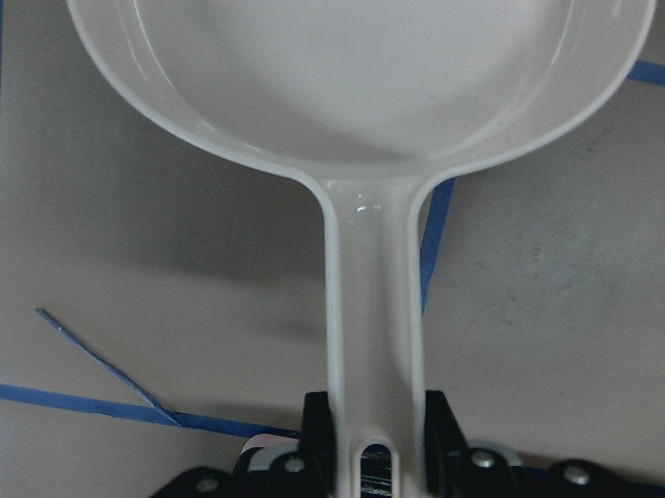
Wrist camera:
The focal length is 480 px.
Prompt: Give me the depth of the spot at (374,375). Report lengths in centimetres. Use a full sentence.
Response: The spot at (374,375) sits 15 centimetres from the camera.

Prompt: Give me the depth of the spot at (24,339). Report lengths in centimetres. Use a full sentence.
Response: The spot at (24,339) sits 27 centimetres from the camera.

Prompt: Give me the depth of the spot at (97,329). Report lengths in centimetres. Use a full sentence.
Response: The spot at (97,329) sits 27 centimetres from the camera.

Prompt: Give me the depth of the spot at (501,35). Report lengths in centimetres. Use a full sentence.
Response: The spot at (501,35) sits 21 centimetres from the camera.

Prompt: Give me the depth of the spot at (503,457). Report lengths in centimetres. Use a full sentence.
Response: The spot at (503,457) sits 11 centimetres from the camera.

